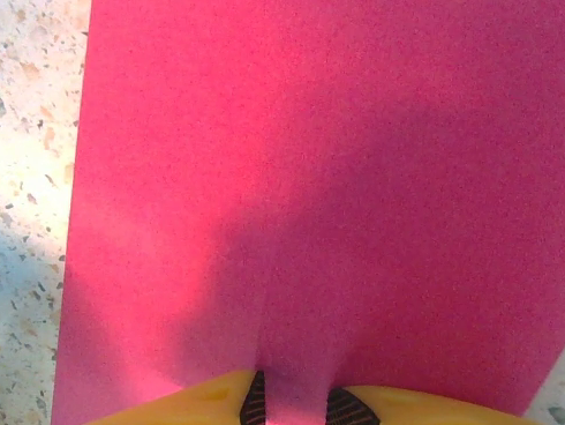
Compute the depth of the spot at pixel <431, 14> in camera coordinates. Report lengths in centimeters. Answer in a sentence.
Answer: Relative to the camera, the spot at pixel <431, 14> sits at a depth of 6.5 cm.
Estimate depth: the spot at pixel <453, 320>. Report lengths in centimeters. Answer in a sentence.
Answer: Measured from the camera, the spot at pixel <453, 320> is 7.5 cm away.
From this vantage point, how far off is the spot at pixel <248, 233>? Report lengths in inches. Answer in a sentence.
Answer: Seen from the camera, the spot at pixel <248, 233> lies at a depth of 3.3 in.
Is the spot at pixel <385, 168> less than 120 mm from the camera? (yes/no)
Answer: yes
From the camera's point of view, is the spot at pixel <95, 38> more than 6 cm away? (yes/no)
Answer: yes
